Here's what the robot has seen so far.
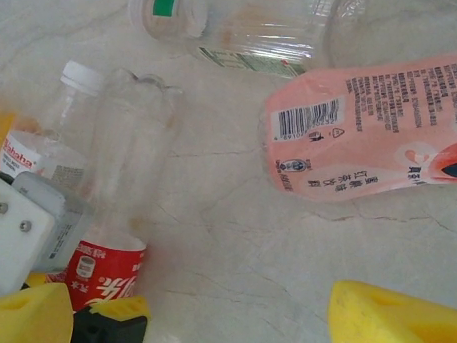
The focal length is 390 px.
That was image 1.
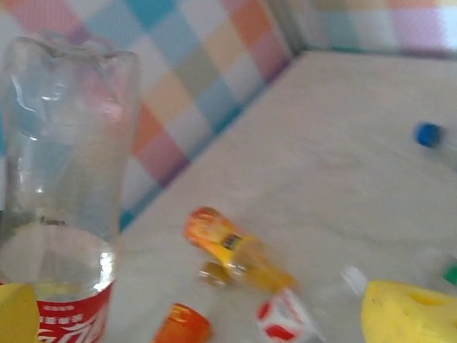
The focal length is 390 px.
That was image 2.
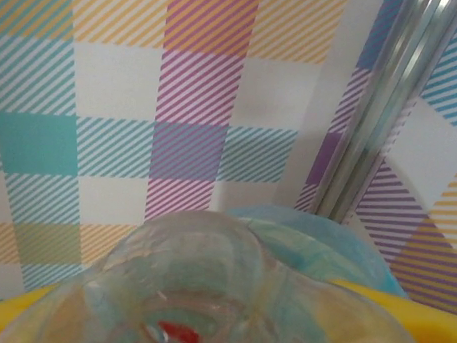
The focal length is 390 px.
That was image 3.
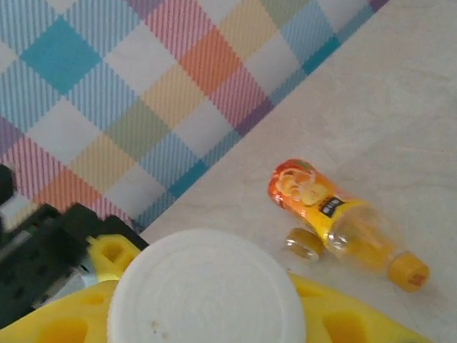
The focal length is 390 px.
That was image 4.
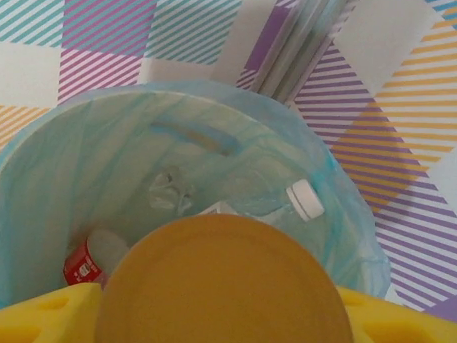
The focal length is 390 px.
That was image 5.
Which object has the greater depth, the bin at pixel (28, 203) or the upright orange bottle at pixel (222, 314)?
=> the bin
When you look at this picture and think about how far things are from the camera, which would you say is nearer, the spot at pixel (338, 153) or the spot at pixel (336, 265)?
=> the spot at pixel (336, 265)
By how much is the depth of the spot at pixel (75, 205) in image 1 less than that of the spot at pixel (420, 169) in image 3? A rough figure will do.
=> 23 cm
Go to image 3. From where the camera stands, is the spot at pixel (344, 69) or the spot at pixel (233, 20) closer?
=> the spot at pixel (233, 20)
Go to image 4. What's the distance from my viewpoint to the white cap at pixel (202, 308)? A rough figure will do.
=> 6 cm
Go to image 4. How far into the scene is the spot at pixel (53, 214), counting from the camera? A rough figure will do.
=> 22 cm
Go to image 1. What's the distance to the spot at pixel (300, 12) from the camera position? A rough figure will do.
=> 22 cm
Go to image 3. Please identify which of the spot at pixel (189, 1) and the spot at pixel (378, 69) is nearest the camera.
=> the spot at pixel (189, 1)
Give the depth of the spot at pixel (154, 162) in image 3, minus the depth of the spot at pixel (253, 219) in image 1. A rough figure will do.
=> 21 cm
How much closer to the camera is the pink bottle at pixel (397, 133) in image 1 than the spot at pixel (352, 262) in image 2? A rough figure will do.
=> 32 cm
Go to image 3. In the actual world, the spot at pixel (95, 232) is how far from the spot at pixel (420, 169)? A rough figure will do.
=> 41 cm
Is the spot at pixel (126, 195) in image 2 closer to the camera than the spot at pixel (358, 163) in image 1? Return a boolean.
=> false
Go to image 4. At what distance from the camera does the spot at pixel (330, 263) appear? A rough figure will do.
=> 45 cm
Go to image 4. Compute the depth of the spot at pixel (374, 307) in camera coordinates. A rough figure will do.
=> 39 cm
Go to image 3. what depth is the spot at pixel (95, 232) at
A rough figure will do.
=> 54 cm
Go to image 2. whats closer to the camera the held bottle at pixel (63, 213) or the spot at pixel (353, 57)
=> the held bottle at pixel (63, 213)
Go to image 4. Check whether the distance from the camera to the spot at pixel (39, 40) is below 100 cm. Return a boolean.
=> true
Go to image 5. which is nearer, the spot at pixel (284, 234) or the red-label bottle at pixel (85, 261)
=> the spot at pixel (284, 234)
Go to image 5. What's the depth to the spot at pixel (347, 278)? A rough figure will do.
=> 29 cm
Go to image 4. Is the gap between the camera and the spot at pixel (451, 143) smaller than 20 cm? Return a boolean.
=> false
